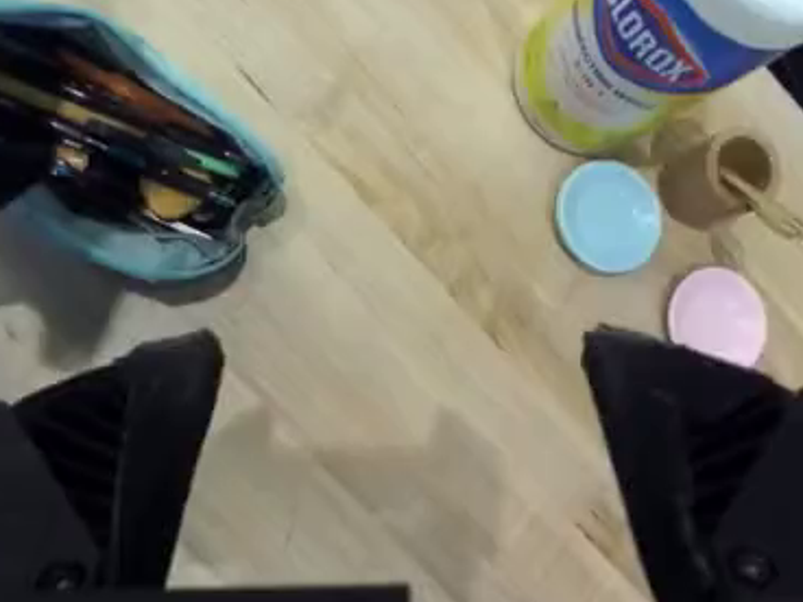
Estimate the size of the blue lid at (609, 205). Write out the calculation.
True span ≈ 7.8 cm
Endpoints: (609, 162), (609, 273)
Span in pixels = 273 - 162 = 111 px
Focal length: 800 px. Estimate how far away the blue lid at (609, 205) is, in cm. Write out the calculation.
Depth = focal length × true span / span in pixels = 800 × 7.8 / 111 = 56.2 cm
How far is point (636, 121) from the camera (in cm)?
49.3
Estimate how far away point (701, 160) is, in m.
0.533
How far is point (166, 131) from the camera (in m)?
0.461
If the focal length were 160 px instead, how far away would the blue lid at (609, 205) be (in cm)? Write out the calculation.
Depth = focal length × true span / span in pixels = 160 × 7.8 / 111 = 11.2 cm
